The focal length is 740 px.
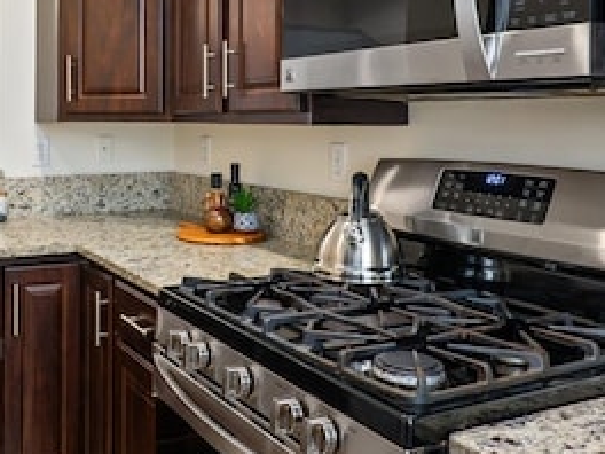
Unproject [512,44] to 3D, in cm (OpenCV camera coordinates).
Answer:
(33, -30, 126)

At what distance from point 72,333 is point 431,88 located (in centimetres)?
138

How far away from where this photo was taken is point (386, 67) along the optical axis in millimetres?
1506

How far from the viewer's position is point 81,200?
288 centimetres

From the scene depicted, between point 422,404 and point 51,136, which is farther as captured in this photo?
point 51,136

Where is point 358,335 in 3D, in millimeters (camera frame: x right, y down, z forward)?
(87, 181, 1365)

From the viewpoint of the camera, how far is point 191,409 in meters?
1.60

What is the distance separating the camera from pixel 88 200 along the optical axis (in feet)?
9.51

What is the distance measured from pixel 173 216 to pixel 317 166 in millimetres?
792

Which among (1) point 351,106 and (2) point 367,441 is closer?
(2) point 367,441

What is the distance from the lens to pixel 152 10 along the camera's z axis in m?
2.33

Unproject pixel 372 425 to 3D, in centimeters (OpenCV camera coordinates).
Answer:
(9, 27, 113)

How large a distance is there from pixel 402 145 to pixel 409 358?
930 millimetres

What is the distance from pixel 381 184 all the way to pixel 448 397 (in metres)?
0.91

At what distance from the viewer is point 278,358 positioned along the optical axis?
1.33 m

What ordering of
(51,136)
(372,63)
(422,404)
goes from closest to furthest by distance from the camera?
(422,404) < (372,63) < (51,136)

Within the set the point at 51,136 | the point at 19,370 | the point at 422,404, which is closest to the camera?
the point at 422,404

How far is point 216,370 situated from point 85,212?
1584mm

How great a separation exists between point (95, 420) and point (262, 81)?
1.15 m

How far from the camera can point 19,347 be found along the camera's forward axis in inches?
87.9

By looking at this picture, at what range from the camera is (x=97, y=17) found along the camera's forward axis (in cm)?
240

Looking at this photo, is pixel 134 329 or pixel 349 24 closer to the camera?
pixel 349 24

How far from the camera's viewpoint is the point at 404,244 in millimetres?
1894
